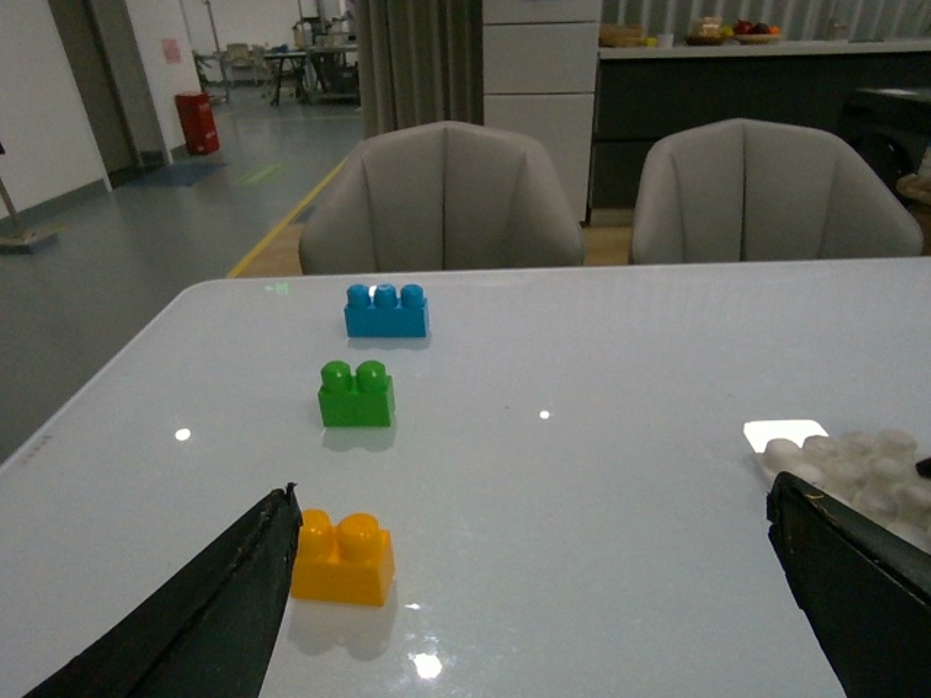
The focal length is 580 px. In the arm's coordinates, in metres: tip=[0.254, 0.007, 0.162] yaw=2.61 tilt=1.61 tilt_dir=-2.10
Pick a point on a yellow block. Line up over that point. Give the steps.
Yellow block: at (342, 559)
Spot straight below the gripper: below the picture
Gap right in the picture ≈ -0.082 m
Gap up in the picture ≈ 0.185 m
Picture right, in the arm's axes = (cos(yaw), sin(yaw)) = (cos(2.61), sin(2.61)) = (-0.862, 0.507)
Picture up, in the arm's axes = (-sin(yaw), cos(yaw)) = (-0.507, -0.862)
Move = gap right × picture right + gap up × picture up = -0.082 × (-0.862, 0.507) + 0.185 × (-0.507, -0.862) = (-0.023, -0.201) m
Goal = tip + move = (0.254, 0.007) + (-0.023, -0.201) = (0.231, -0.194) m
Distance to move = √((-0.023)² + (-0.201)²) = 0.202 m
Already lined up (within 0.02 m)? 0.202 ≥ 0.02, so no
